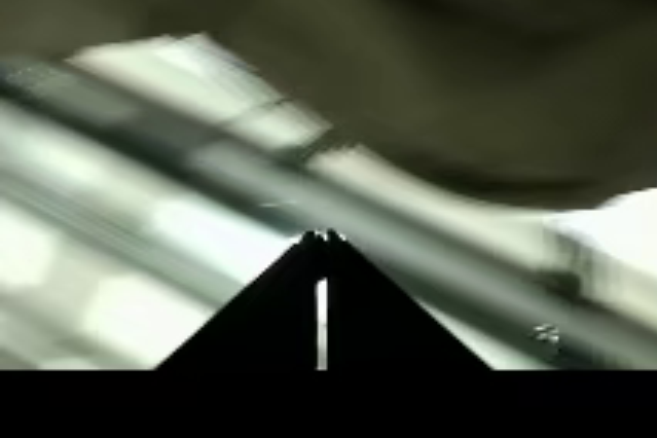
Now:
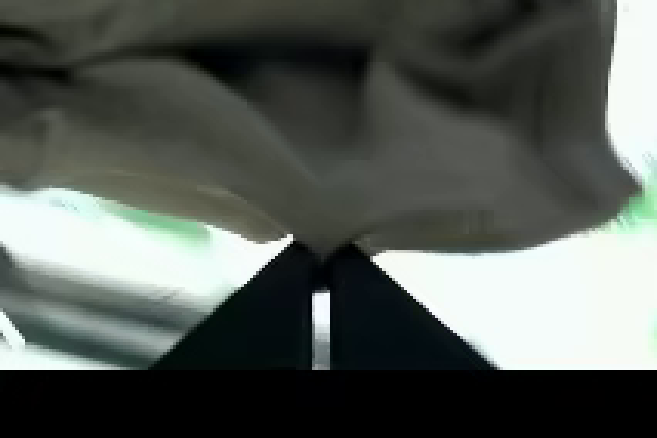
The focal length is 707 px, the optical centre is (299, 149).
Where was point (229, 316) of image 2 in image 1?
on the gripper
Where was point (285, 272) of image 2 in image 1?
on the gripper
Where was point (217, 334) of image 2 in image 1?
on the gripper
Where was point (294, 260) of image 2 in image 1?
on the gripper
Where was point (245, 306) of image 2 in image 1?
on the gripper
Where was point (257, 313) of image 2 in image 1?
on the gripper
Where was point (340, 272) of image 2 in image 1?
on the gripper
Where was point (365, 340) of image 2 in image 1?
on the gripper
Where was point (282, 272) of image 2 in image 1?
on the gripper
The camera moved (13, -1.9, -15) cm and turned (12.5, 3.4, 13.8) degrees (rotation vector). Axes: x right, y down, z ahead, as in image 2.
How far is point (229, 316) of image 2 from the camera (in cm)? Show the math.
In image 1: it moves with the camera, so can't triangulate
Estimated depth ≈ 11.9 cm
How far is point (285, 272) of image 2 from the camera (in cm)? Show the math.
In image 1: it moves with the camera, so can't triangulate
Estimated depth ≈ 13.8 cm
